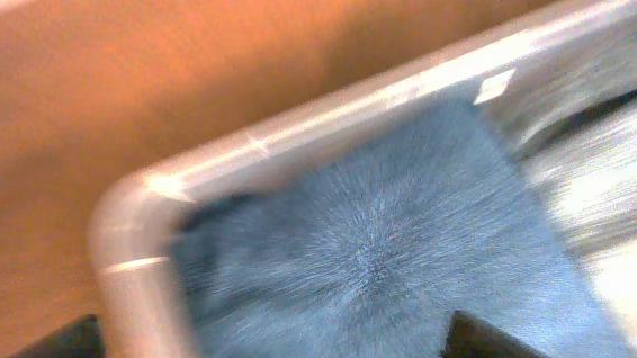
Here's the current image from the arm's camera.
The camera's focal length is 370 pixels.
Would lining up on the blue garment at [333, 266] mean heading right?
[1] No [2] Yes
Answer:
2
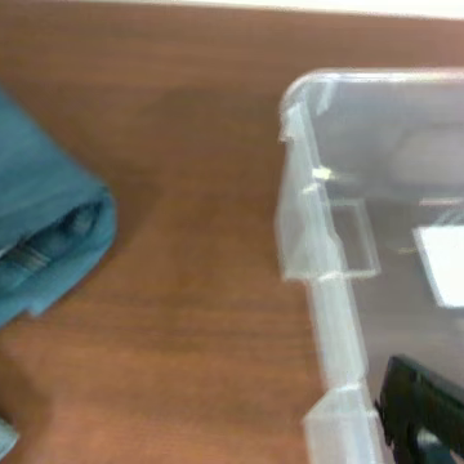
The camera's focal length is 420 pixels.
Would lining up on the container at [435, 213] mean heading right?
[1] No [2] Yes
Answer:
2
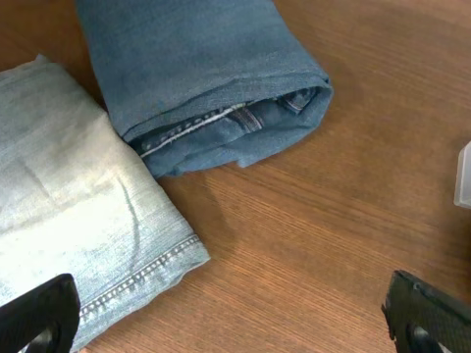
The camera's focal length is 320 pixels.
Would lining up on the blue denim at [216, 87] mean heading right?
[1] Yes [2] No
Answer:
2
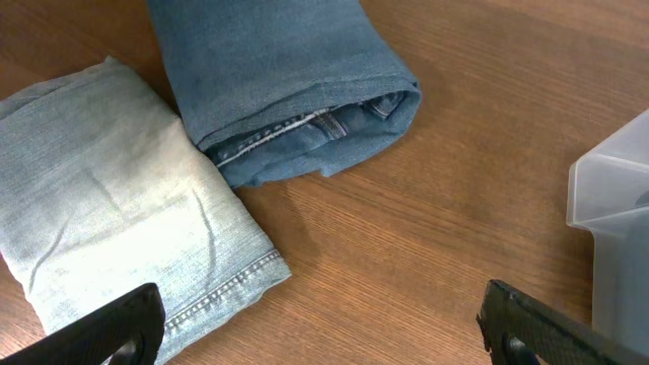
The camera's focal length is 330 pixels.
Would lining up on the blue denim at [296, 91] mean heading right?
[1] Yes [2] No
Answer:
2
